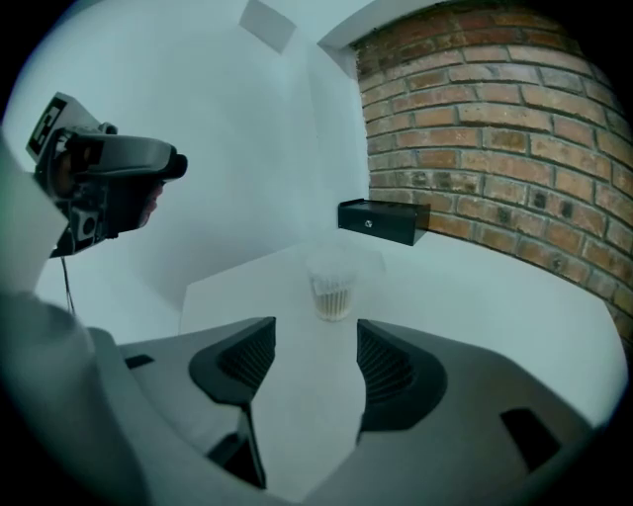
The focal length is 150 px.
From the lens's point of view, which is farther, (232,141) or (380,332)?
(232,141)

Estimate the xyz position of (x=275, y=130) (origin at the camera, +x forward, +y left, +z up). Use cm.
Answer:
(31.8, 10.3, 30.2)

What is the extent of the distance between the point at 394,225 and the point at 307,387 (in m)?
0.35

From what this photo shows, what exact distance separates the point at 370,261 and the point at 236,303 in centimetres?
25.5

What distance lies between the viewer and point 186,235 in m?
0.29

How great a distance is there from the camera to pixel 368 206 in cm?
43.0

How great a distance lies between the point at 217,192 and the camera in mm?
301

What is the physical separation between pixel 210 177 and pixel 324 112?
0.38 meters

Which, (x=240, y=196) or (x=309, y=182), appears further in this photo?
(x=309, y=182)

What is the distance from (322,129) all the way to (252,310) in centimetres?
49.2

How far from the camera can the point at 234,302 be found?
22.0 cm

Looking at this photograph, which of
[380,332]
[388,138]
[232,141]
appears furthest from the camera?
[388,138]

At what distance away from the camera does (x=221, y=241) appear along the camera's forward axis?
33.9 cm

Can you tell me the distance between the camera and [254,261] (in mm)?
349

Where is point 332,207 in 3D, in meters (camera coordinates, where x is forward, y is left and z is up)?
(0.475, -0.056, 0.136)

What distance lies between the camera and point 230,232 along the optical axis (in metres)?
0.34

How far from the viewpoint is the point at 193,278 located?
0.33 meters

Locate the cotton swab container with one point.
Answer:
(332,286)
